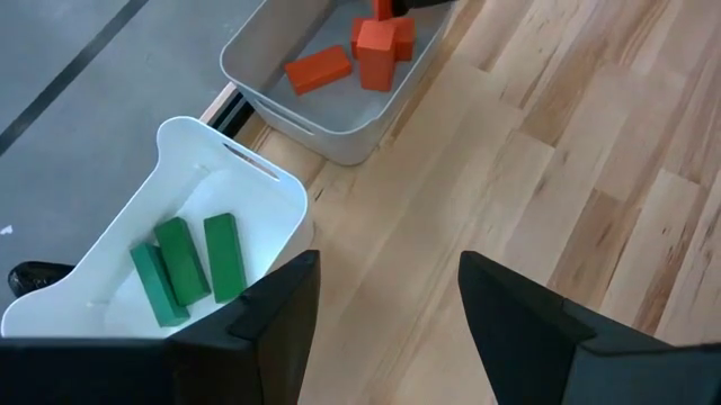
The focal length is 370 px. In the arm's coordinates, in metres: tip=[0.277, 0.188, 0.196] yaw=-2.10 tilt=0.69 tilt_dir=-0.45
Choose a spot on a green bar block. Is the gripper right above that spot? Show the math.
Green bar block: pixel (221, 230)
Spot straight below the gripper: (394, 309)
Offset right in the image ≈ -0.148 m
Offset up in the image ≈ 0.066 m
Image right, in the arm's axes = (cos(yaw), sin(yaw)) = (cos(-2.10), sin(-2.10)) = (-0.505, -0.863)
Image up, in the arm's axes = (-sin(yaw), cos(yaw)) = (0.863, -0.505)
Move = offset right · image right + offset up · image up = -0.148 · (-0.505, -0.863) + 0.066 · (0.863, -0.505) = (0.132, 0.094) m
Target = tip + move = (0.277, 0.188) + (0.132, 0.094) = (0.409, 0.282) m
Distance to move = √(0.132² + 0.094²) = 0.162 m
Lined up (within 0.02 m)? 0.162 ≥ 0.02, so no
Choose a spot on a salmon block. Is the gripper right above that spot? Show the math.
Salmon block: pixel (321, 68)
Spot straight below the gripper: (394, 309)
Offset right in the image ≈ -0.064 m
Offset up in the image ≈ 0.229 m
Image right, in the arm's axes = (cos(yaw), sin(yaw)) = (cos(-2.10), sin(-2.10)) = (-0.505, -0.863)
Image up, in the arm's axes = (-sin(yaw), cos(yaw)) = (0.863, -0.505)
Move = offset right · image right + offset up · image up = -0.064 · (-0.505, -0.863) + 0.229 · (0.863, -0.505) = (0.230, -0.060) m
Target = tip + move = (0.277, 0.188) + (0.230, -0.060) = (0.507, 0.128) m
Distance to move = √(0.230² + (-0.060)²) = 0.238 m
Lined up (within 0.02 m)? 0.238 ≥ 0.02, so no
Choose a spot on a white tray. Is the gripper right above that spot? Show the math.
White tray: pixel (211, 179)
Spot straight below the gripper: (394, 309)
Offset right in the image ≈ -0.169 m
Offset up in the image ≈ 0.119 m
Image right, in the arm's axes = (cos(yaw), sin(yaw)) = (cos(-2.10), sin(-2.10)) = (-0.505, -0.863)
Image up, in the arm's axes = (-sin(yaw), cos(yaw)) = (0.863, -0.505)
Move = offset right · image right + offset up · image up = -0.169 · (-0.505, -0.863) + 0.119 · (0.863, -0.505) = (0.188, 0.086) m
Target = tip + move = (0.277, 0.188) + (0.188, 0.086) = (0.465, 0.274) m
Distance to move = √(0.188² + 0.086²) = 0.207 m
Lined up (within 0.02 m)? 0.207 ≥ 0.02, so no
